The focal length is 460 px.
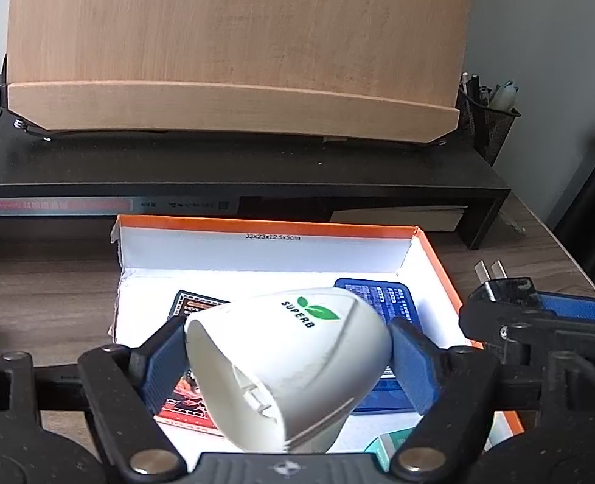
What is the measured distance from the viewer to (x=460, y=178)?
37.7cm

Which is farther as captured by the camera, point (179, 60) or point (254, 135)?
point (254, 135)

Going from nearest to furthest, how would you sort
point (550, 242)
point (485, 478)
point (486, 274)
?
point (485, 478), point (486, 274), point (550, 242)

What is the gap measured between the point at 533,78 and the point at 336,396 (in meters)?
0.648

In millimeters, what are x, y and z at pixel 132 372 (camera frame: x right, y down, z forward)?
(-39, 32, 100)

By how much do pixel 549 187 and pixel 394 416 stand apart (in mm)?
689

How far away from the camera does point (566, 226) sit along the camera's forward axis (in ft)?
2.516

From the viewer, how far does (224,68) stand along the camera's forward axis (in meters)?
0.322

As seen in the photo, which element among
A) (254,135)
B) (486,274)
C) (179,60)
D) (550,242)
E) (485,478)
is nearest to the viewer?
(485,478)

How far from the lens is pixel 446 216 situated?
0.424 m

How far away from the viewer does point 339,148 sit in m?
0.365

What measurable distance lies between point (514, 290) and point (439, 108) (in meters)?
0.235

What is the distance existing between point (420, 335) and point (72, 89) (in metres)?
0.282

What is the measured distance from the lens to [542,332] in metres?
0.121

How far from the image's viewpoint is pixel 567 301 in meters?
0.182

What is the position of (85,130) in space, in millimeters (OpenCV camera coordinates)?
(-154, -80, 298)

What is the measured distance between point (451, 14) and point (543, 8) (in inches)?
11.04

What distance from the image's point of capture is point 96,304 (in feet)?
0.953

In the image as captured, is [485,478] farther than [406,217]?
No

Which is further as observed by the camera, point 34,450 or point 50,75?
point 50,75

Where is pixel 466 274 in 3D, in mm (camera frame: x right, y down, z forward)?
(157, 31, 401)

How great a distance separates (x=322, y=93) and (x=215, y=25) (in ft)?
0.323

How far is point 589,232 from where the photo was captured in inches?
29.17
